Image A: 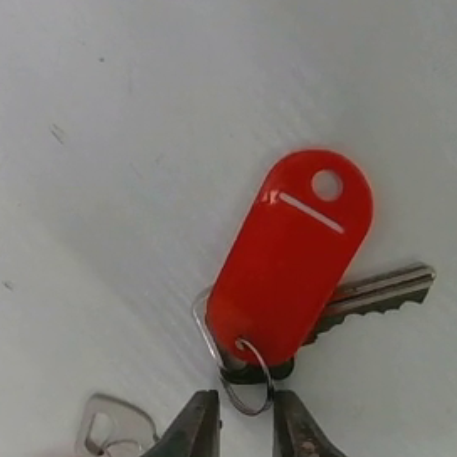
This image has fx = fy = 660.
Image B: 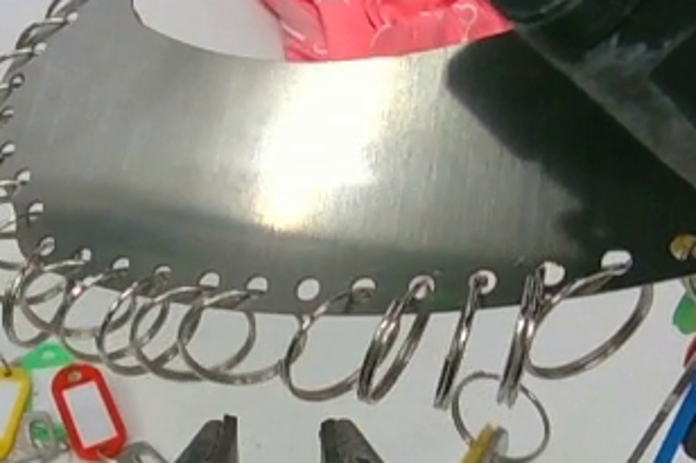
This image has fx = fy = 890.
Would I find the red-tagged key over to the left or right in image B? Left
